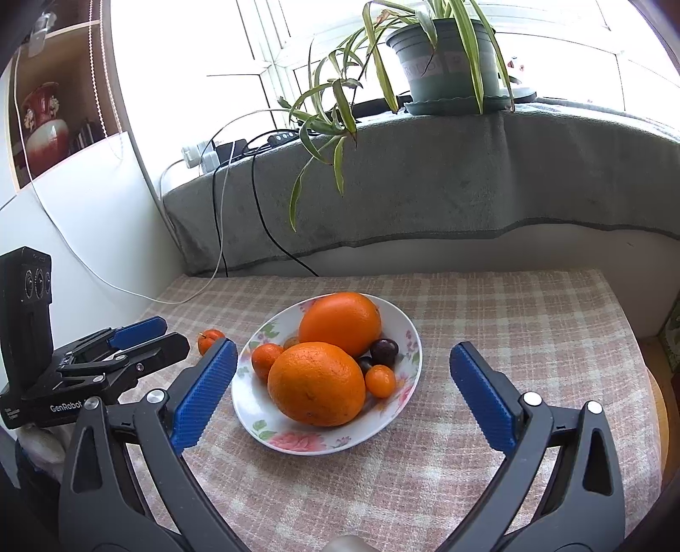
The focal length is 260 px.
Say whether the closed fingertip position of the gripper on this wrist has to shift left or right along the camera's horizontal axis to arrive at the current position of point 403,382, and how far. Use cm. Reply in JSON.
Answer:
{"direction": "right", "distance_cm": 4.7}

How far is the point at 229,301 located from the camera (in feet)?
1.32

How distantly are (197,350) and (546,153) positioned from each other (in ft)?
1.72

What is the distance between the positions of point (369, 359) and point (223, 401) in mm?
170

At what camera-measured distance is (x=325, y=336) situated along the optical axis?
21.5 cm

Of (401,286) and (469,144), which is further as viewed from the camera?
(401,286)

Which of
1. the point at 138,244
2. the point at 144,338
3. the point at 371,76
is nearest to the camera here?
the point at 144,338

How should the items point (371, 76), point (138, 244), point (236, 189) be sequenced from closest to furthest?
point (236, 189) → point (138, 244) → point (371, 76)

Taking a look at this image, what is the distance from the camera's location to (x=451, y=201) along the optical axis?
0.28 metres

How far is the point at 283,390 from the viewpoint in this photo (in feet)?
0.53

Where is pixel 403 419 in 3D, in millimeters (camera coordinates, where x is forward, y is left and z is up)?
(183, -50, -123)

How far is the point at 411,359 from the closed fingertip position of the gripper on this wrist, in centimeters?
9.9

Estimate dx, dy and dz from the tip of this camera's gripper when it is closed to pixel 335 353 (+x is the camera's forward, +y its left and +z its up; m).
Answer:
(0.047, 0.006, -0.023)

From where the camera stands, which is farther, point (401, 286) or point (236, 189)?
point (236, 189)

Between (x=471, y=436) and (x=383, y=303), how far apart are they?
154 mm

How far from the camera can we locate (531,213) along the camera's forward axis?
26.4cm

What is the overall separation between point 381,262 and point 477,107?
0.816 feet

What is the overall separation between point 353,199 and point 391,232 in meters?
0.07

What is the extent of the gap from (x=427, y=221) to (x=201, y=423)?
313 millimetres

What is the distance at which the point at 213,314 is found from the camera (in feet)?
1.26

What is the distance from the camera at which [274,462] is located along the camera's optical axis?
0.17m

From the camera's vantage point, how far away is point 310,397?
15.6 centimetres

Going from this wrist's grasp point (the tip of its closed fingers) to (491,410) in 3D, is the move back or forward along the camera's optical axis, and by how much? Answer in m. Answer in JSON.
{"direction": "back", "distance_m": 0.063}

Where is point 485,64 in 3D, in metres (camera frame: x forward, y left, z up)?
(0.192, -0.160, 0.227)

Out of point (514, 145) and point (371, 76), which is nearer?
point (514, 145)

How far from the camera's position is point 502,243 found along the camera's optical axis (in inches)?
11.58

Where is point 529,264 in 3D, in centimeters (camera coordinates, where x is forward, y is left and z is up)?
(29.2, -25.7, 0.5)
